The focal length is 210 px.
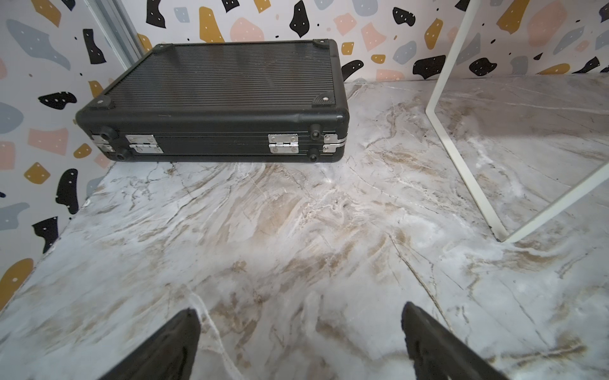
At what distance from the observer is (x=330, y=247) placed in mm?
193

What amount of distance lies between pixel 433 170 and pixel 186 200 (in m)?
0.278

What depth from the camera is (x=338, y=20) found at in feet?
1.155

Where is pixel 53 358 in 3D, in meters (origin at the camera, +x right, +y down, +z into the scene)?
(-0.175, 0.106, 0.150)

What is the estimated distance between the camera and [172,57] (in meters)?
0.315

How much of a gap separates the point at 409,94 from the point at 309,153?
22.9 centimetres

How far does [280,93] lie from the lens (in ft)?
0.786

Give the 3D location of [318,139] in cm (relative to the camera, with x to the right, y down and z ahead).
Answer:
(1.9, -5.8, 23.0)

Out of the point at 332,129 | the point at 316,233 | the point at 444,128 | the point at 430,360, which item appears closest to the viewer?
the point at 430,360

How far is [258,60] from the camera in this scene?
0.974ft

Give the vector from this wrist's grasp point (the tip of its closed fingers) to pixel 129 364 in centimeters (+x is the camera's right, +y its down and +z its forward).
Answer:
(-5.1, -0.4, -3.1)

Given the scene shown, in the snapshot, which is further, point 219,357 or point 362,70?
point 362,70

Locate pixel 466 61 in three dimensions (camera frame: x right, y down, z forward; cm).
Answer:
(30.5, -23.6, 39.3)

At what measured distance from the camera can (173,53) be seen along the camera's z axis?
326 mm

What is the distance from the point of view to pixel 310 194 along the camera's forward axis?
9.03 inches

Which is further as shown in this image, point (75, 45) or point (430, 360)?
point (75, 45)

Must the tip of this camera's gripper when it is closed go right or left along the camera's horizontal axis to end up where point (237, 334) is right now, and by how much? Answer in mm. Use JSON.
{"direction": "left", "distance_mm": 46}

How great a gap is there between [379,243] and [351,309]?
6.1 centimetres

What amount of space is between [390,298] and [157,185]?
26.1 cm

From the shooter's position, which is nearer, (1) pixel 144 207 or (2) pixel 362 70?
(1) pixel 144 207

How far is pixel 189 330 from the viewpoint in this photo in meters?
0.088

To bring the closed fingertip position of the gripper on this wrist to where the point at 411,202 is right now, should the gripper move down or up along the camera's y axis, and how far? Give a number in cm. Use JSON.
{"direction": "up", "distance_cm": 4.5}

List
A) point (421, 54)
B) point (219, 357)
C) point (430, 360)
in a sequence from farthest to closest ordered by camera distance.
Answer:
1. point (421, 54)
2. point (219, 357)
3. point (430, 360)

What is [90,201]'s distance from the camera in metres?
0.233

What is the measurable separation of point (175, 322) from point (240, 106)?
0.197 m

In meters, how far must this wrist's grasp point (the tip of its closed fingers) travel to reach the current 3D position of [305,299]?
0.077

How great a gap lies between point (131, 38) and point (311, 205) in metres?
0.397
